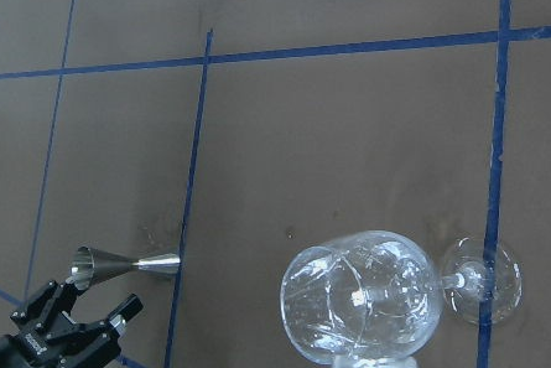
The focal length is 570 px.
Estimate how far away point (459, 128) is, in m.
0.497
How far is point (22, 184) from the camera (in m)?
1.029
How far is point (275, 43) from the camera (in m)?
0.664
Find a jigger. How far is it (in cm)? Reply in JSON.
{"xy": [95, 265], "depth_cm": 63.1}
